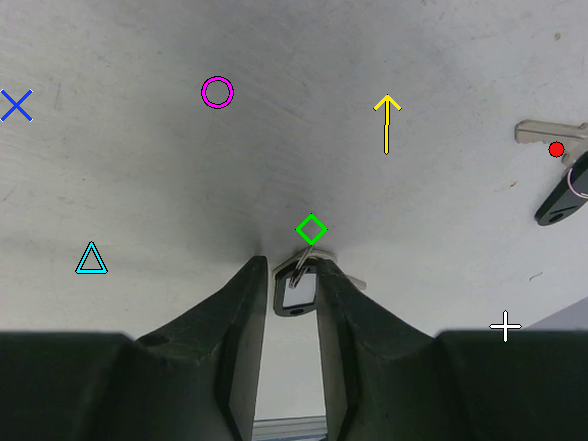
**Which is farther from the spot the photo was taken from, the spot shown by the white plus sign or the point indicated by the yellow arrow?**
The more distant is the spot shown by the white plus sign.

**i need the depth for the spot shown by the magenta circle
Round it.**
I'd say 4 inches.

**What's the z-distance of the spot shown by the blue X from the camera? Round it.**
Estimated at 3 inches.

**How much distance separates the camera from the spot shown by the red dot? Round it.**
I'd estimate 6 inches.

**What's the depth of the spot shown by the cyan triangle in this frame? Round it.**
About 5 inches.

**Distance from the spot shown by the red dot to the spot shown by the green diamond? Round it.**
Around 4 inches, point to point.

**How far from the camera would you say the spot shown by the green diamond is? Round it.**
Somewhere near 6 inches.

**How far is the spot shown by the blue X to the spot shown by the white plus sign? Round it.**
About 14 inches apart.

